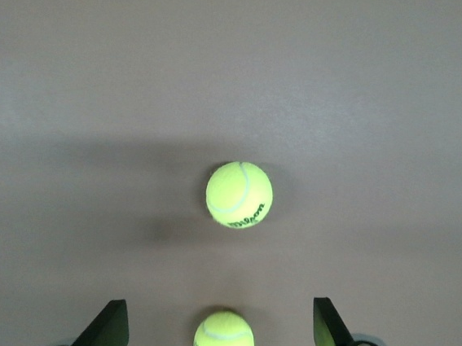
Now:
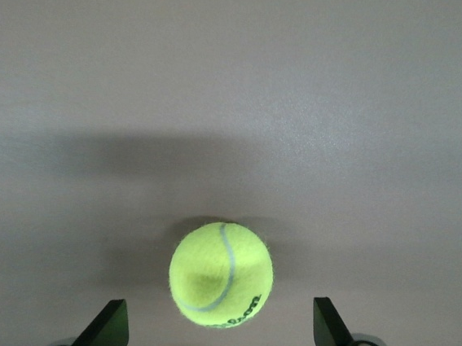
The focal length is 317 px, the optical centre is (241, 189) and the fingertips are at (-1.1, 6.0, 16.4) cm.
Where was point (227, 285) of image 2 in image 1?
[244, 194]
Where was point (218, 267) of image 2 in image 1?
[239, 183]
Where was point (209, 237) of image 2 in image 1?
[232, 168]
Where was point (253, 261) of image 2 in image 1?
[260, 182]
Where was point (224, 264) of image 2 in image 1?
[242, 180]
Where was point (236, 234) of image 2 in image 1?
[249, 167]
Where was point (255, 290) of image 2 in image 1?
[260, 199]
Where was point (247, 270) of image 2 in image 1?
[256, 186]
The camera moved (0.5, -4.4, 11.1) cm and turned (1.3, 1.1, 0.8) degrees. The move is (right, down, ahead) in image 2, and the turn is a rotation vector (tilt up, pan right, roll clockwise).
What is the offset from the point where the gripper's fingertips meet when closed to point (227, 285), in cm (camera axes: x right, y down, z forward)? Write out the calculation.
In image 1: (244, 194)
Lens distortion: small
Corrected for the turn = (244, 194) rotated by (-1.3, -1.1, -0.8) degrees = (238, 201)
Disparity in y = 201 - 285 = -84 px
Pixels from centre = 201 - 189 = 12 px
Depth = (focal length × move down - pixels from centre × move ahead) / disparity = (317 × (-4.4) - 12 × 11.1) / (-84) = (-1394.8 - 133.2) / (-84) = -1528 / (-84) = 18.2 cm
Right of the camera = (x - centre x) × depth / focal length = (227 - 241) × 18.2 / 317 = -0.8 cm
Down from the camera = (y - centre y) × depth / focal length = (285 - 189) × 18.2 / 317 = 5.5 cm
From the fingertips = (right, down, depth) - fingertips = (-0.8, 5.5, 18.2) - (-1.1, 6.0, 16.4) = (0.3, -0.5, 1.8) cm
Between the fingers? no
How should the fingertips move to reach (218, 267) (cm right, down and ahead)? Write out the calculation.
In image 1: (239, 183)
Lens distortion: small
Corrected for the turn = (239, 183) rotated by (-1.3, -1.1, -0.8) degrees = (233, 190)
Disparity in y = 190 - 267 = -77 px
Pixels from centre = 190 - 189 = 1 px
Depth = (focal length × move down - pixels from centre × move ahead) / disparity = (317 × (-4.4) - 1 × 11.1) / (-77) = (-1394.8 - 11.1) / (-77) = -1405.9 / (-77) = 18.3 cm
Right of the camera = (x - centre x) × depth / focal length = (218 - 241) × 18.3 / 317 = -1.3 cm
Down from the camera = (y - centre y) × depth / focal length = (267 - 189) × 18.3 / 317 = 4.5 cm
From the fingertips = (right, down, depth) - fingertips = (-1.3, 4.5, 18.3) - (-1.1, 6.0, 16.4) = (-0.2, -1.5, 1.9) cm
Between the fingers? no
